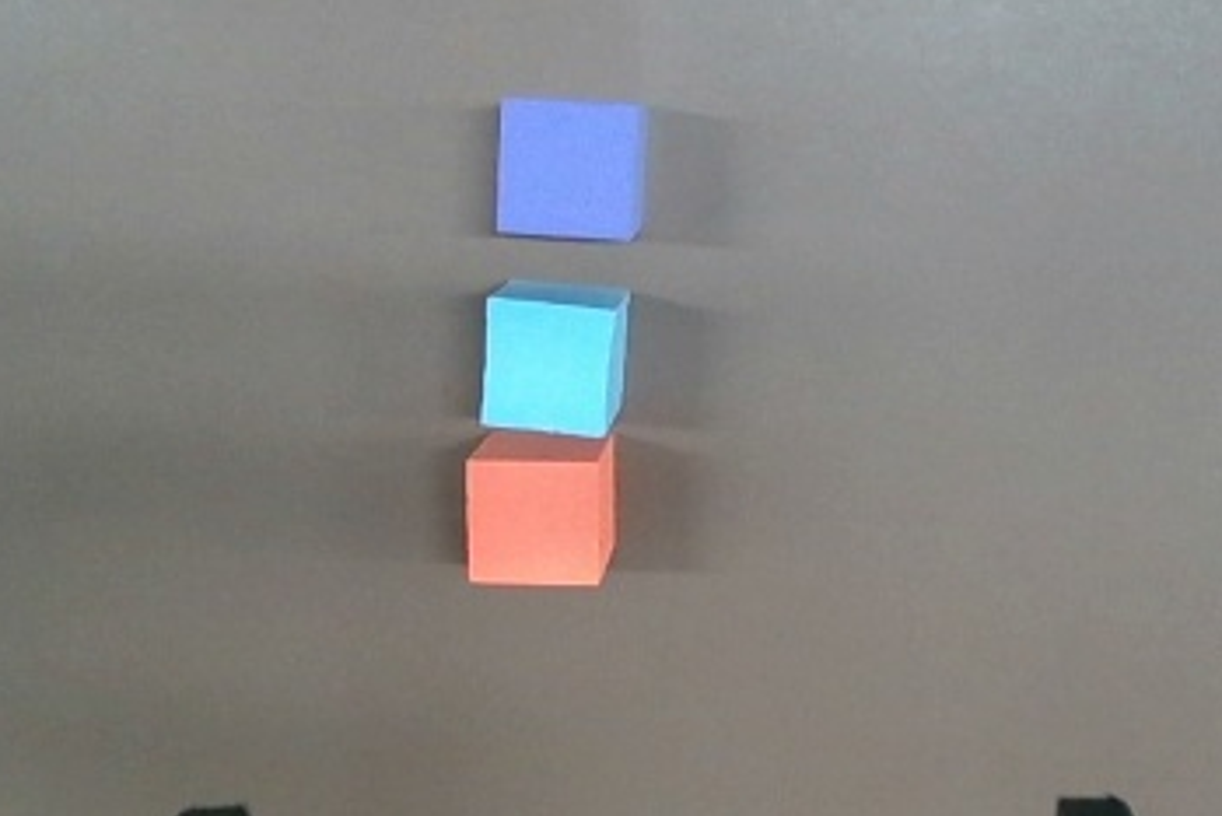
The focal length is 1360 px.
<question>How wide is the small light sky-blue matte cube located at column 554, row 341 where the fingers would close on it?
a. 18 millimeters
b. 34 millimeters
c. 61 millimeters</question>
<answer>c. 61 millimeters</answer>
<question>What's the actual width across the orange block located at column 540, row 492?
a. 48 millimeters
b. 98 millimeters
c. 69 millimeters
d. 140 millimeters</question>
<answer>c. 69 millimeters</answer>
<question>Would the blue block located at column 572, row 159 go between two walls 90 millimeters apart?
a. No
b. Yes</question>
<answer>b. Yes</answer>
